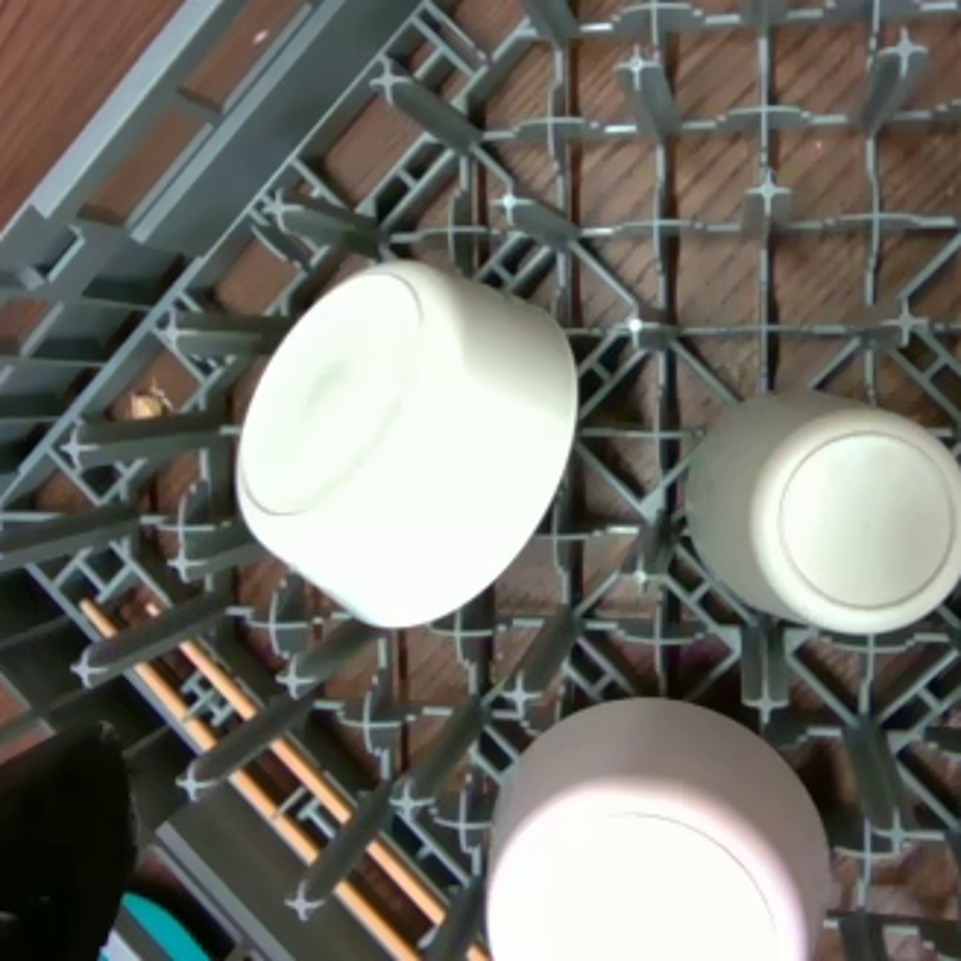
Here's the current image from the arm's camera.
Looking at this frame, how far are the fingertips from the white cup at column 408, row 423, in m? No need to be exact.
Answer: 0.18 m.
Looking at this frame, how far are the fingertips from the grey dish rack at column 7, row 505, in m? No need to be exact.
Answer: 0.39 m.
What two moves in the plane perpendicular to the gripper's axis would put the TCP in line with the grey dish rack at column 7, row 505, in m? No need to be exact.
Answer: Left by 0.25 m; down by 0.13 m.
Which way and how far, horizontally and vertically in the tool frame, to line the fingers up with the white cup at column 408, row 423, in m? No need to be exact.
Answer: Left by 0.05 m; down by 0.04 m.
